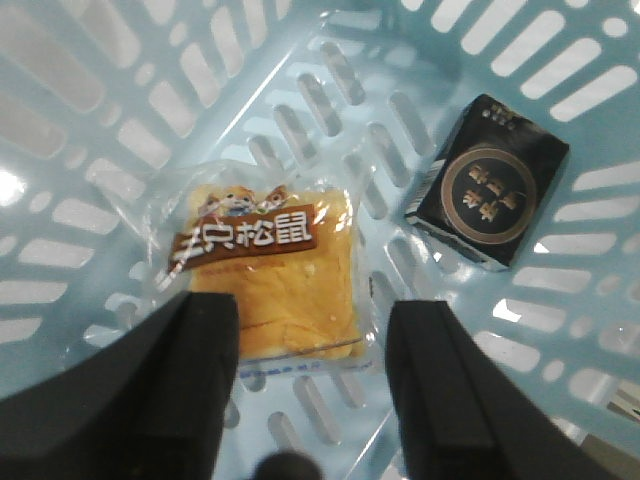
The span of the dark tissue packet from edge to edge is 55 millimeters.
